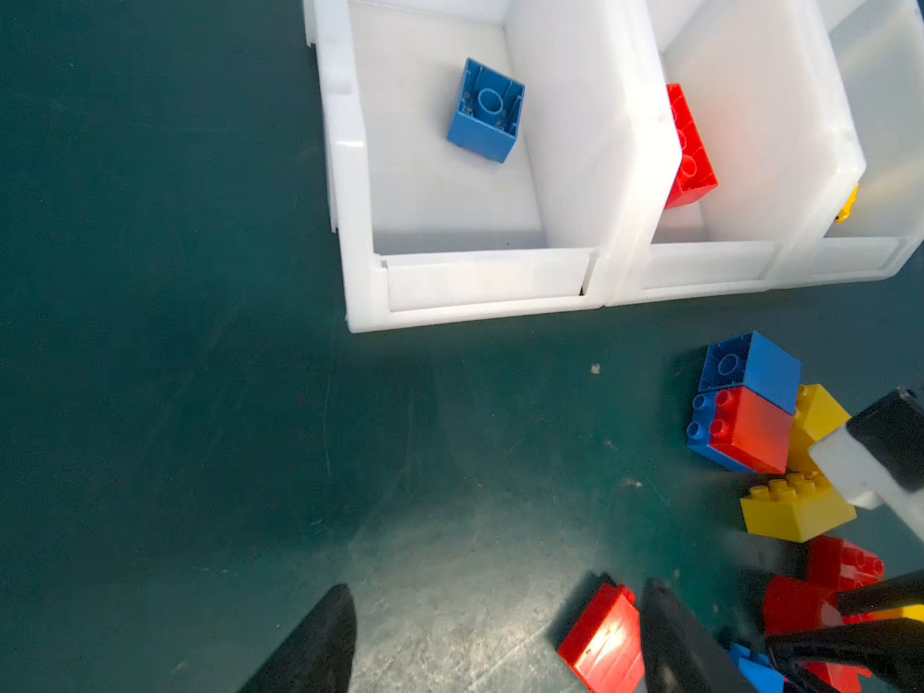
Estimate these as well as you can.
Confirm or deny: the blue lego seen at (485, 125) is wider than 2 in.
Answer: No.
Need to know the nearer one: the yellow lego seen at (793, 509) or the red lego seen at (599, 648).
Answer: The red lego.
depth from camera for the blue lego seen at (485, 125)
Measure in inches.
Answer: About 8.0 in.
